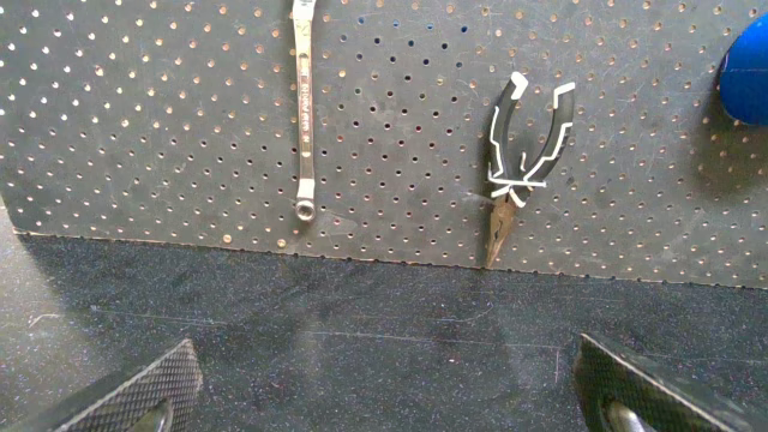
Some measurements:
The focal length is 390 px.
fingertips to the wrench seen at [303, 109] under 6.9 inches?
no
